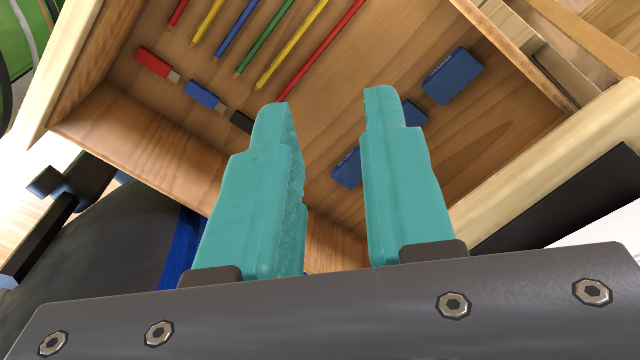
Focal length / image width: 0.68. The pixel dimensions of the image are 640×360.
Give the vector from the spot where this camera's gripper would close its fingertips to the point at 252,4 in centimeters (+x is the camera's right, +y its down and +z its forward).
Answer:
(-7.3, -16.2, 29.4)

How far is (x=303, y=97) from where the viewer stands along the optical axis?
1.690 feet

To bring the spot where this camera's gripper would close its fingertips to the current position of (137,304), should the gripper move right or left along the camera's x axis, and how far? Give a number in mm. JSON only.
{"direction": "left", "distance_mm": 34}

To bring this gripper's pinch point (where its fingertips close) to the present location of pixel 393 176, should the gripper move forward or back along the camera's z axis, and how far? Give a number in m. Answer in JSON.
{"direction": "back", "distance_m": 0.052}

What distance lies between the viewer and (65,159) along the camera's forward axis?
129.0 cm

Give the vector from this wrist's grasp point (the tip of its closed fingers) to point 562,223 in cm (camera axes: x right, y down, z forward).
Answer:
(20.7, 5.5, 22.8)

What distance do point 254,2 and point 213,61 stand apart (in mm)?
82

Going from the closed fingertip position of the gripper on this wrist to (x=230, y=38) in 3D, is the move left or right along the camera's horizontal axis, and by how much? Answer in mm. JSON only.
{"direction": "left", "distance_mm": 100}

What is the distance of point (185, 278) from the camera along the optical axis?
0.281ft

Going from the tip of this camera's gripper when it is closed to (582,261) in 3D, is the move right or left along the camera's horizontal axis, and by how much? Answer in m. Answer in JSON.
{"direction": "right", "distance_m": 0.033}

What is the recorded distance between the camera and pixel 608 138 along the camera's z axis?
1.093ft

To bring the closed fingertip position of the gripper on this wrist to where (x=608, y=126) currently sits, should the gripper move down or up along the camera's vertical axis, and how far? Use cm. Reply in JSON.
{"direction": "up", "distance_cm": 2.3}

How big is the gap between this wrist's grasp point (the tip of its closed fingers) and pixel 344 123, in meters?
0.39

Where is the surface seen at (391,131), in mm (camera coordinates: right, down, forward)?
(19, -13, 116)

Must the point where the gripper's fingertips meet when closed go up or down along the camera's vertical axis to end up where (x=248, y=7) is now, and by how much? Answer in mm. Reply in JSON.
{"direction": "up", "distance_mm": 160}

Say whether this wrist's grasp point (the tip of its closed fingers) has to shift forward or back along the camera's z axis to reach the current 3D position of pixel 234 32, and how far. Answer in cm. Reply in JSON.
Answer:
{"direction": "forward", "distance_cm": 31.2}

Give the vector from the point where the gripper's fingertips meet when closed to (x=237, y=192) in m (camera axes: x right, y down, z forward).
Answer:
(-0.025, 0.020, -0.044)

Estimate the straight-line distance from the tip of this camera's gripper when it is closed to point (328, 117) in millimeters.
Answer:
382
